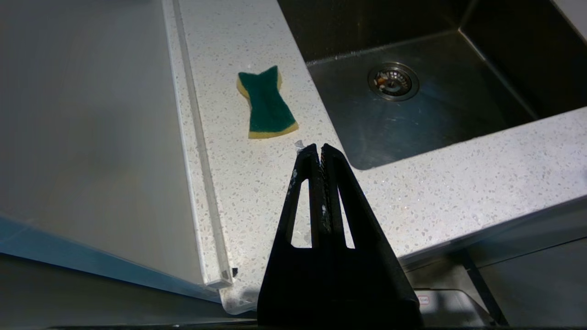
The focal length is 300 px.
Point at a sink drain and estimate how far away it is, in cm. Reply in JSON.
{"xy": [394, 84], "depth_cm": 69.4}
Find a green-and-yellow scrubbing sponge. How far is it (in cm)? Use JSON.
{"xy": [272, 123], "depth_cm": 36.3}
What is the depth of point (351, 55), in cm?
72.1
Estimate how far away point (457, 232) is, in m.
0.299
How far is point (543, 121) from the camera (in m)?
0.373
